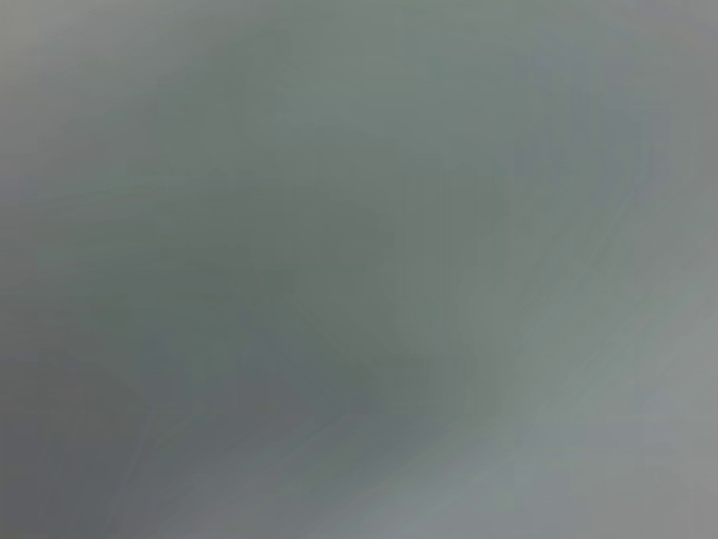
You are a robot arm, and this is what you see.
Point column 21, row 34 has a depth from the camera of 22.1 centimetres.
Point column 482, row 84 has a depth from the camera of 21.4 centimetres.
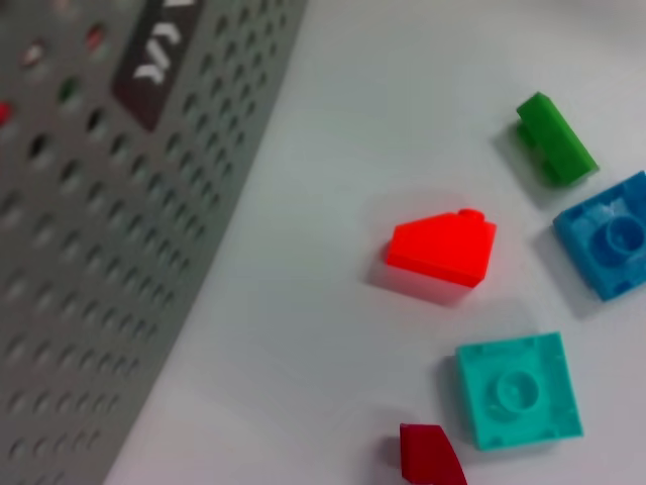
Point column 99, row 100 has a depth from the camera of 10.5 centimetres.
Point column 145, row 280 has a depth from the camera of 15.2 centimetres.
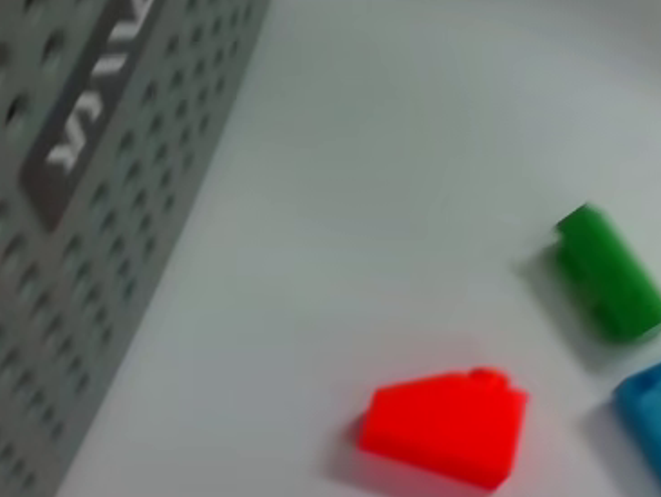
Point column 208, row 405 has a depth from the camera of 24.3 centimetres.
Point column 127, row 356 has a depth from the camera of 24.7 centimetres.
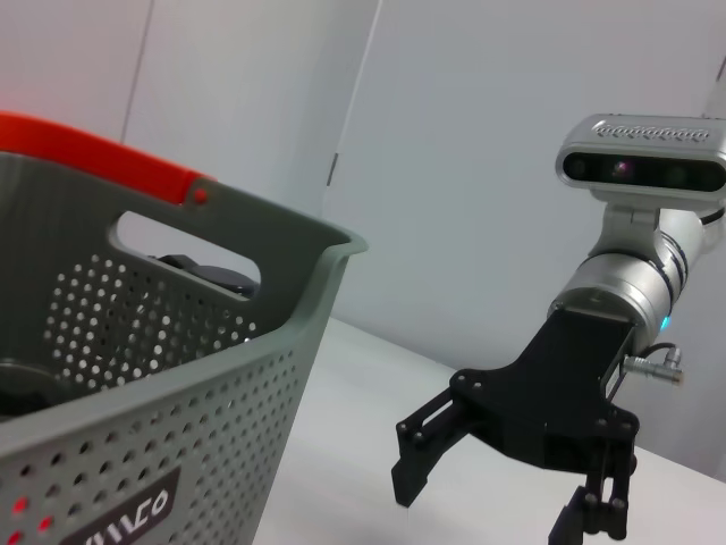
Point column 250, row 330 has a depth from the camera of 41.8 centimetres.
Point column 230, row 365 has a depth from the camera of 25.2 centimetres.
